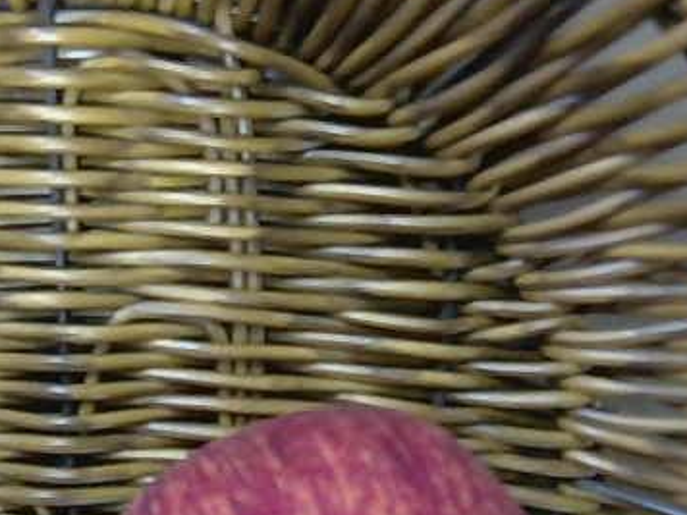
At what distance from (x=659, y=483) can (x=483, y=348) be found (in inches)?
1.51

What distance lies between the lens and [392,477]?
11.2 cm

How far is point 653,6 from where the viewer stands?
0.13 m

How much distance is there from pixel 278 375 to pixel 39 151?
0.06m

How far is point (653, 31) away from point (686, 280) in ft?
0.13

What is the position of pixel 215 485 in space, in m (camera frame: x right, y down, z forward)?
(-0.017, 0.029, 0.114)

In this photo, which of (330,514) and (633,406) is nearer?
(330,514)

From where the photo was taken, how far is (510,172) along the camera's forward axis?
16.0 cm

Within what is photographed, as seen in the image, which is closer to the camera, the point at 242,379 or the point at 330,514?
the point at 330,514

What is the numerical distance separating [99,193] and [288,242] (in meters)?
0.04

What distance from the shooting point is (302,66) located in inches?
6.37

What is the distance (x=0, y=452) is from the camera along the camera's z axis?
0.17 meters

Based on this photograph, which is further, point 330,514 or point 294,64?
point 294,64

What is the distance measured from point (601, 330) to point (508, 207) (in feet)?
0.09

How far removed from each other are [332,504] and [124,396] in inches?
2.77

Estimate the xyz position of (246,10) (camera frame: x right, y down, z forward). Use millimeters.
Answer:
(-17, -43, 158)

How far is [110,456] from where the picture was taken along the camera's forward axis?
170mm

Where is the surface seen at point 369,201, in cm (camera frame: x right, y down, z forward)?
(0.5, -1.0, 16.6)

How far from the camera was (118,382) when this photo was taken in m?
0.17

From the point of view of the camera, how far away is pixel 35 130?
0.519ft

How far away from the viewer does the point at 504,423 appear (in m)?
0.17
